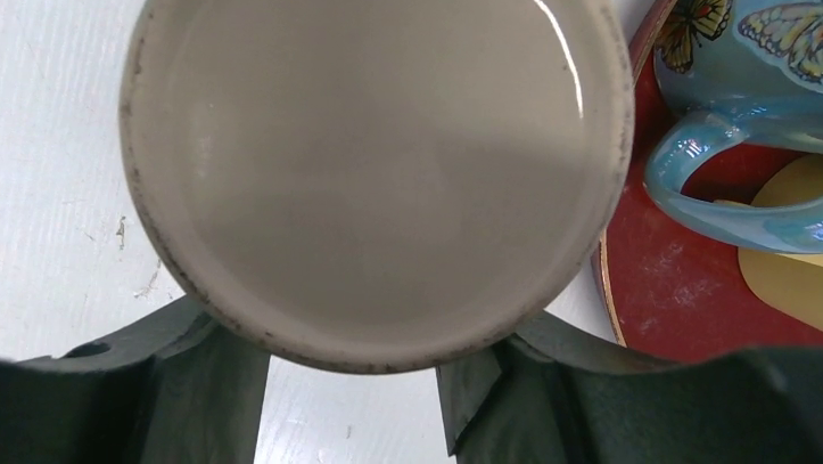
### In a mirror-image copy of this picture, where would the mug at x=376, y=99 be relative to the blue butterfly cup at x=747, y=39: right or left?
right

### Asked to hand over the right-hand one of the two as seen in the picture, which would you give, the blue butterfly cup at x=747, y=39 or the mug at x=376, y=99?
the blue butterfly cup

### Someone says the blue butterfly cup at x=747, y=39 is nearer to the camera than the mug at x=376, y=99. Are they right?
no

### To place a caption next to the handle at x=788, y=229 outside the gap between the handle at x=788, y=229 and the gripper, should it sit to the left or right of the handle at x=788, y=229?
right

